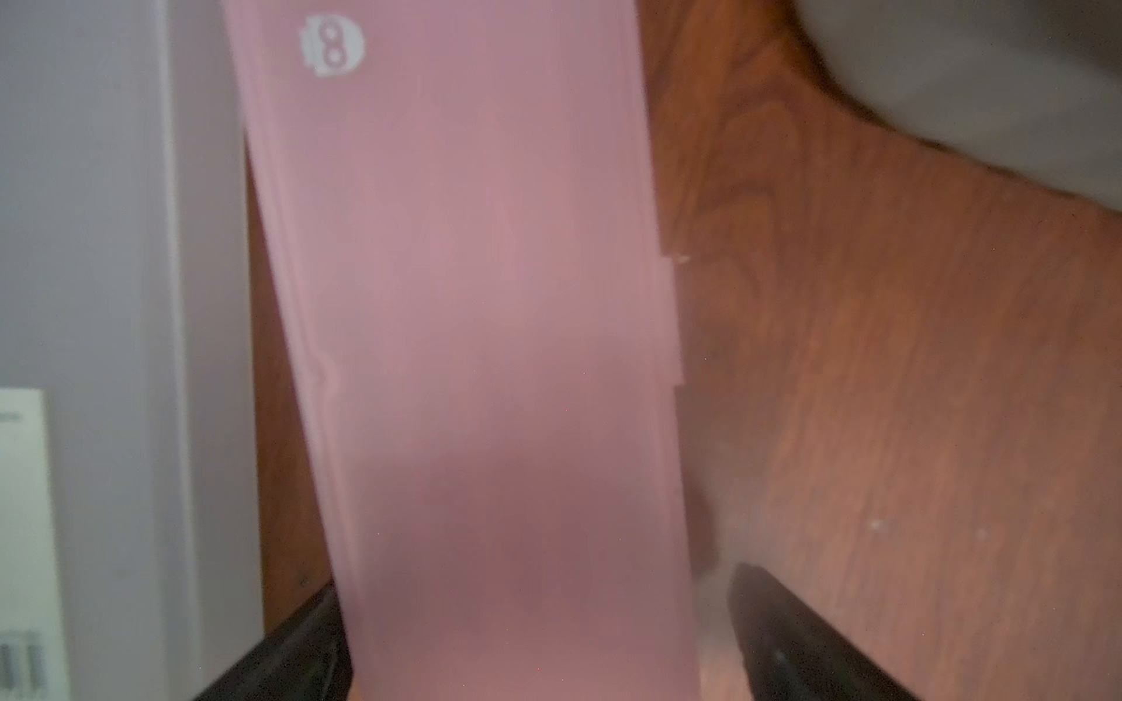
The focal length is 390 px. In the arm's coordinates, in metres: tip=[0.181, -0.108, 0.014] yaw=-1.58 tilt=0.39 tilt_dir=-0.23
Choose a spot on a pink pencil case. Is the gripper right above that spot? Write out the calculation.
Pink pencil case: pixel (446, 125)
Going straight down, the gripper lands at: (551, 569)
Offset right in the picture ≈ -0.022 m
Offset up in the picture ≈ 0.095 m
Picture right, in the arm's axes = (cos(yaw), sin(yaw)) = (cos(-1.58), sin(-1.58)) = (-0.009, -1.000)
Picture up, in the arm's axes = (-sin(yaw), cos(yaw)) = (1.000, -0.009)
Move = offset right × picture right + offset up × picture up = -0.022 × (-0.009, -1.000) + 0.095 × (1.000, -0.009) = (0.095, 0.021) m
Goal = tip + move = (0.181, -0.108) + (0.095, 0.021) = (0.276, -0.087) m
Distance to move = √(0.095² + 0.021²) = 0.097 m
Lined up (within 0.02 m)? 0.097 ≥ 0.02, so no
